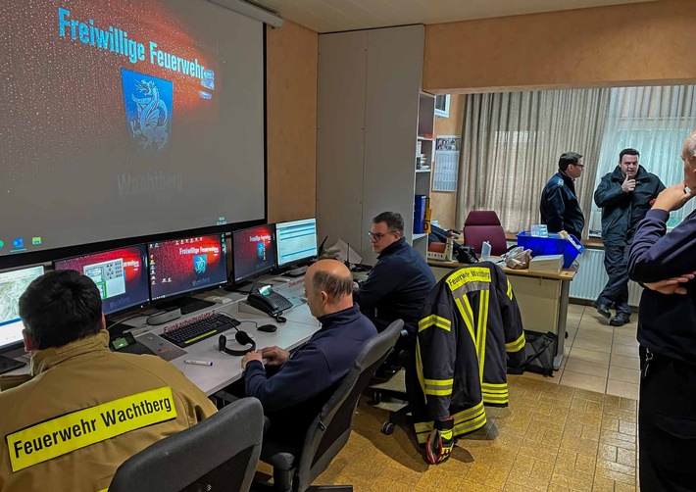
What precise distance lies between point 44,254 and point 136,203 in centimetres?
56

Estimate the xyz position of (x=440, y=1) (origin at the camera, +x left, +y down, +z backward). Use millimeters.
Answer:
(-630, -1663, -3340)

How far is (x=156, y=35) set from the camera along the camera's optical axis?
2.72 metres

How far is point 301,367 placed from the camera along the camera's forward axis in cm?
181

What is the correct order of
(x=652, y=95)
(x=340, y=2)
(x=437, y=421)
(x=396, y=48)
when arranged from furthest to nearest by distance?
(x=652, y=95)
(x=396, y=48)
(x=340, y=2)
(x=437, y=421)

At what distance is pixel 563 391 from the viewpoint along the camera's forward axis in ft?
11.6

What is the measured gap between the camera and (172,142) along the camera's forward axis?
9.48 feet

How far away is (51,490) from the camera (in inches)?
42.6

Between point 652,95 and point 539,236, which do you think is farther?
point 652,95

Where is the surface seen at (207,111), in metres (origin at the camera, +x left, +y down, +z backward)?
(0.90, -0.86, -3.13)

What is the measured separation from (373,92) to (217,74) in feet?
4.75

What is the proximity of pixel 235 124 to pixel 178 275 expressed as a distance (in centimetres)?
123

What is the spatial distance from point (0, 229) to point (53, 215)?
24cm

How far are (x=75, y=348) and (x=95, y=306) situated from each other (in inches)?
5.4

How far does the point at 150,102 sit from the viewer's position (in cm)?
271

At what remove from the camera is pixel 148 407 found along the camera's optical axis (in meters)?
1.25

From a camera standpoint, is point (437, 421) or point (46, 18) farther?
point (437, 421)

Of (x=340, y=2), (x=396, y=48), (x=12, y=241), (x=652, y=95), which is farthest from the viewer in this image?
(x=652, y=95)

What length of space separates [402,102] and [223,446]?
11.2 feet

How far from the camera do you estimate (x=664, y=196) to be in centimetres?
169

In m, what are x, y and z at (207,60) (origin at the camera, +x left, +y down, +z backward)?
(0.89, -1.17, -3.09)

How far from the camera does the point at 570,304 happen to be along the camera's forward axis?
5.72 m

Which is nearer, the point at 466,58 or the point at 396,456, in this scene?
the point at 396,456
